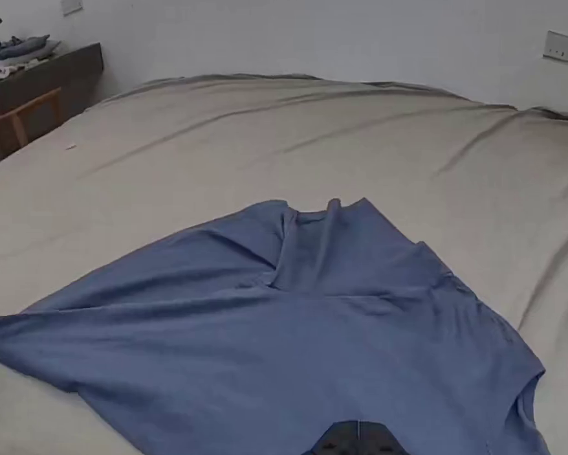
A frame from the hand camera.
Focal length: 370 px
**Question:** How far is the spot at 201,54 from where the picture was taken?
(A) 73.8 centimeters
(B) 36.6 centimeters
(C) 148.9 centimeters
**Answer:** C

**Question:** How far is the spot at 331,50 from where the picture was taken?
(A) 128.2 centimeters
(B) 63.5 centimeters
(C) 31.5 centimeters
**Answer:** A

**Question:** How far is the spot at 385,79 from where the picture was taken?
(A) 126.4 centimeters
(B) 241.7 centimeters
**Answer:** A

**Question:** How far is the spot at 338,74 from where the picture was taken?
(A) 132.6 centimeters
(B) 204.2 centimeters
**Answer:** A

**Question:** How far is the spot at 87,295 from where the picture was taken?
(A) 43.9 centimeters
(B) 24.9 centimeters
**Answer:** A

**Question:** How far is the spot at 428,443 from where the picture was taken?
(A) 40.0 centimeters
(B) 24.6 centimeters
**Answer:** B

